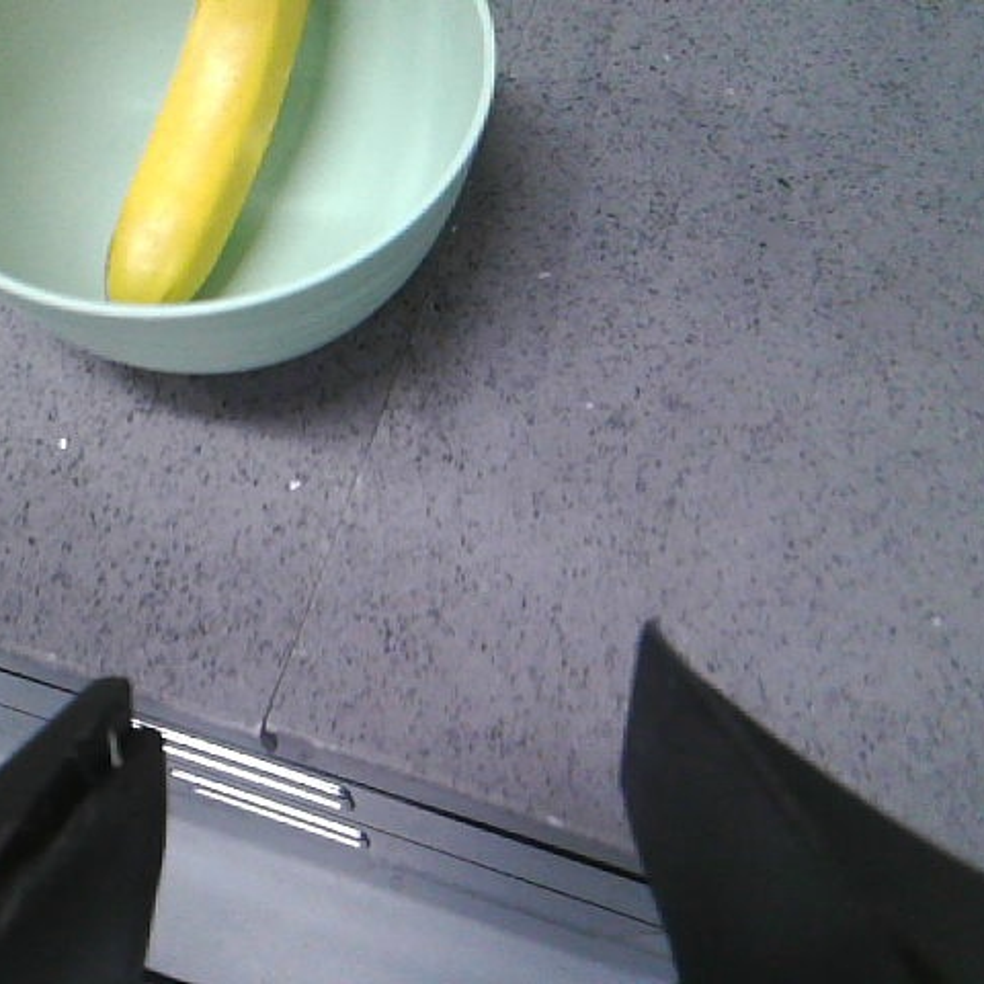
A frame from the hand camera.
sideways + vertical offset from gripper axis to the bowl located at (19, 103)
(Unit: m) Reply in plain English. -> You'd move 0.132 m left and 0.065 m up.
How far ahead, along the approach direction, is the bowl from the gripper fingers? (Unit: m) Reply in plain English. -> 0.294 m in the pointing direction.
